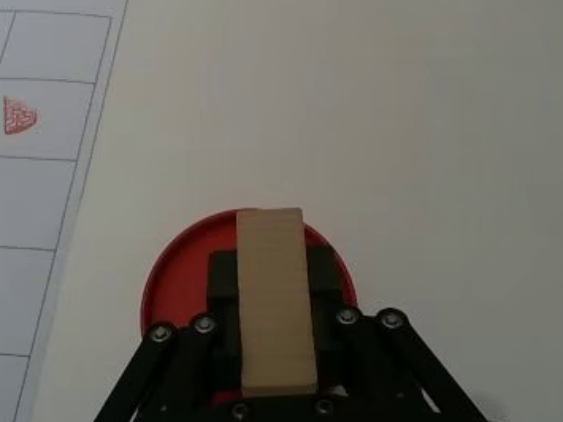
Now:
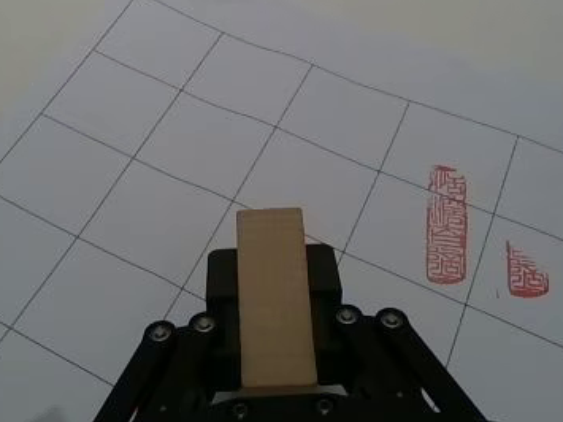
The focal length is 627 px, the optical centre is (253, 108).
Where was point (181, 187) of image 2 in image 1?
out of view
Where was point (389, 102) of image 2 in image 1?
out of view
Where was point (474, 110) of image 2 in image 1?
out of view
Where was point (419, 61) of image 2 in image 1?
out of view
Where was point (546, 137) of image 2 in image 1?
[41, 6]
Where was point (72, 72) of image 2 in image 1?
out of view
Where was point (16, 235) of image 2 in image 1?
out of view
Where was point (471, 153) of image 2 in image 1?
out of view
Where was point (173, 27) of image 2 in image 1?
out of view
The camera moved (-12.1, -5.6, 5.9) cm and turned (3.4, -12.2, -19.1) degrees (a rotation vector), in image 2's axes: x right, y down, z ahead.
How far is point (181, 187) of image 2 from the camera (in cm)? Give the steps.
Same point in image 1: out of view, so can't triangulate
Depth by eye ≈ 20.8 cm
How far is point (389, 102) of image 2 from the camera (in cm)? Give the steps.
Same point in image 1: out of view, so can't triangulate
Depth by eye ≈ 23.0 cm
